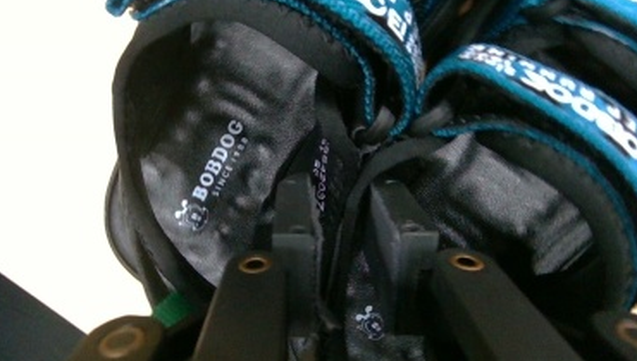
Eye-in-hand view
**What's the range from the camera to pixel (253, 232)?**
Close to 121 mm.

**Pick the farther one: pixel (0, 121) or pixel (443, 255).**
I think pixel (0, 121).

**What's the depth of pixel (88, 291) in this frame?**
I'd say 157 mm.

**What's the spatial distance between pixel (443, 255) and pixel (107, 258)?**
Looks like 142 mm.

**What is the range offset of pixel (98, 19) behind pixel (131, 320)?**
Depth difference is 86 mm.

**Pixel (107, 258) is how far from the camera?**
Roughly 155 mm from the viewpoint.

